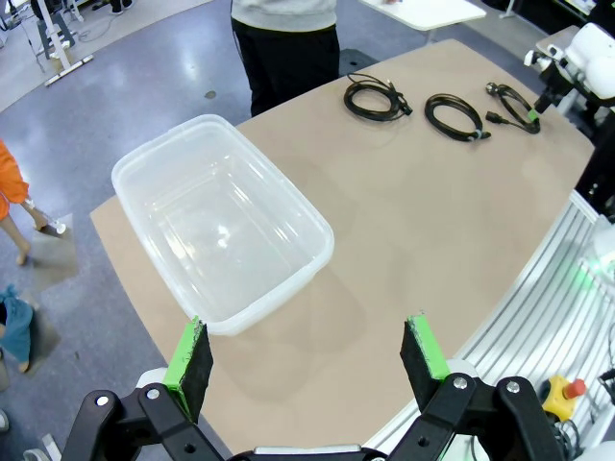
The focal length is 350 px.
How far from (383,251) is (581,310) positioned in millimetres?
602

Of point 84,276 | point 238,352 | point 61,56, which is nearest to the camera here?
point 238,352

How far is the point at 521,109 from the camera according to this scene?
808 mm

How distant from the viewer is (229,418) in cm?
42.8

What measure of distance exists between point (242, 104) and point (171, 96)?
516mm

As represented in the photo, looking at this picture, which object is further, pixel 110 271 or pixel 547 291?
pixel 110 271

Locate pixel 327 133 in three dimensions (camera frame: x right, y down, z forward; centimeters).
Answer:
(4.3, -21.6, 69.8)

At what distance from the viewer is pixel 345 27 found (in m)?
2.547

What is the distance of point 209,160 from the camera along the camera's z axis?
60.5cm

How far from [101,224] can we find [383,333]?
0.525 m

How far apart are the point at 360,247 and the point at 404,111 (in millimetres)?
375

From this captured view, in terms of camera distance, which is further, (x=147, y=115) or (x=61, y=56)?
(x=61, y=56)

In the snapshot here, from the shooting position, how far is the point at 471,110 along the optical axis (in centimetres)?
75.9

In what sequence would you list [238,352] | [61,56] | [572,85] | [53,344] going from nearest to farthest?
[238,352] < [572,85] < [53,344] < [61,56]

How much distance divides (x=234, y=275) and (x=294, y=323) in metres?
0.117

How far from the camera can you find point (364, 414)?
438 millimetres

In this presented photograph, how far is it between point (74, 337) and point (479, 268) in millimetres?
1570

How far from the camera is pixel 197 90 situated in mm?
2115

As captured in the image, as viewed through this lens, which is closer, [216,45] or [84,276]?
[84,276]

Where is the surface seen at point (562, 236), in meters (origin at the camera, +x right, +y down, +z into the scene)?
(0.705, -0.003, 0.779)

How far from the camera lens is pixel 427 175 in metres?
0.656

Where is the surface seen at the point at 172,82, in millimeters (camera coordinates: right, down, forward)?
(-939, -1095, 2170)

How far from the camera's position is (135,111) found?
2.011 meters
